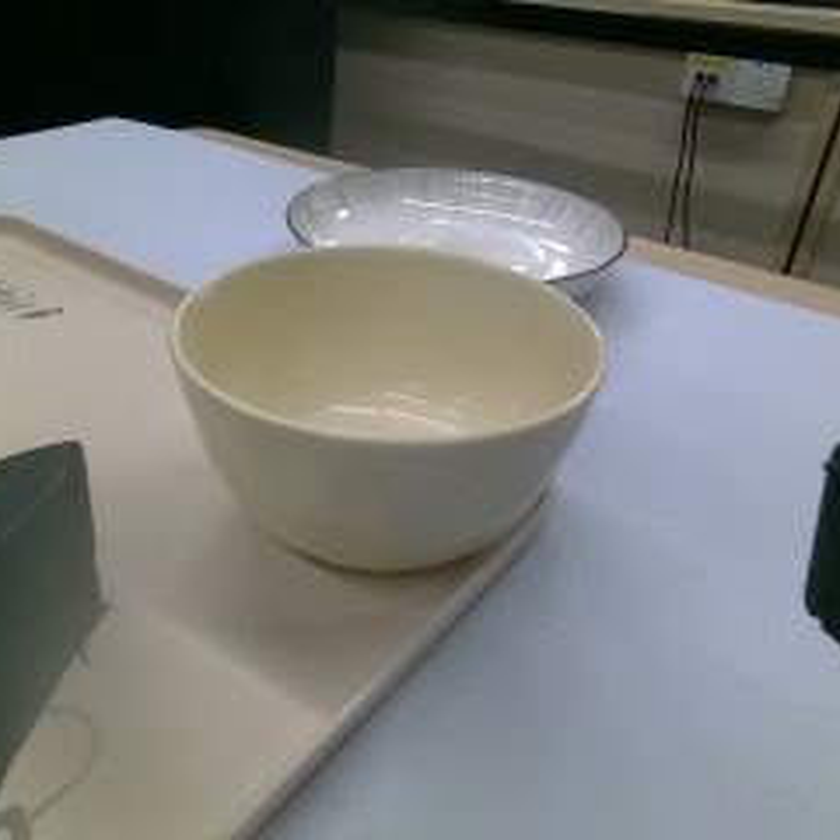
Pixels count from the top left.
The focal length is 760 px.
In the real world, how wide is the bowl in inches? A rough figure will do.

around 4 inches

